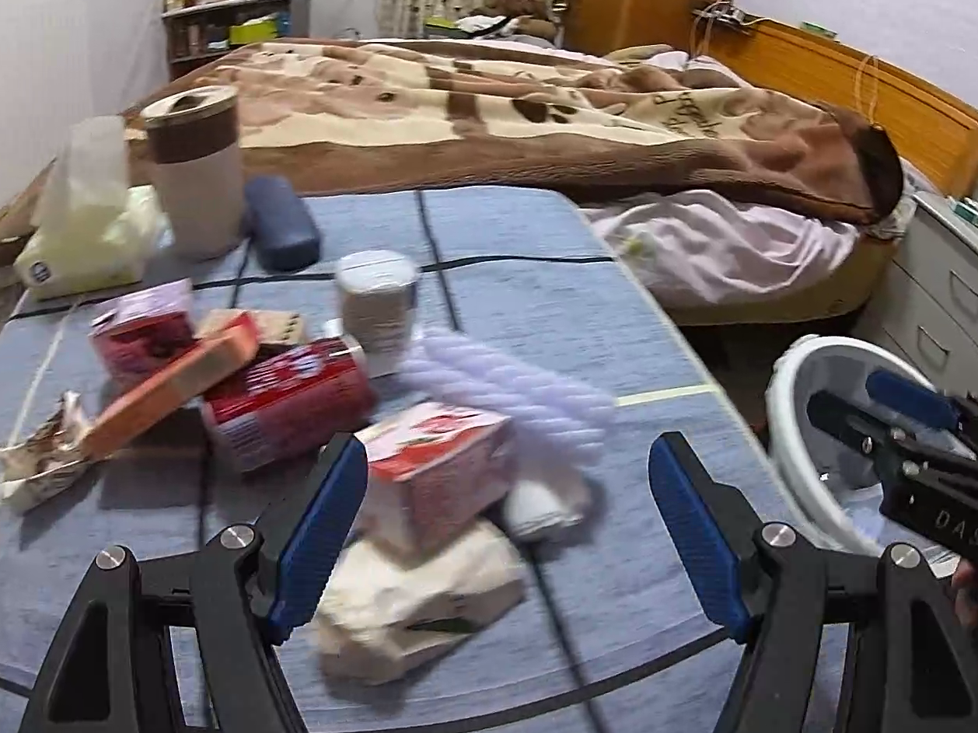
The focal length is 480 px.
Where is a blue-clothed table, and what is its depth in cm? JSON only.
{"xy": [541, 305], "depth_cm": 34.8}
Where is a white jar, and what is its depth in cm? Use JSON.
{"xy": [378, 305], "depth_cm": 25.7}
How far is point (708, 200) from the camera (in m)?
0.674
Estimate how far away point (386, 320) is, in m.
0.266
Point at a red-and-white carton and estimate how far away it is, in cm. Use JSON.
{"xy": [440, 468], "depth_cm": 17.1}
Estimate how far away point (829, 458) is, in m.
0.401
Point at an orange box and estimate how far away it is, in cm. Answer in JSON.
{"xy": [168, 390], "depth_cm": 17.9}
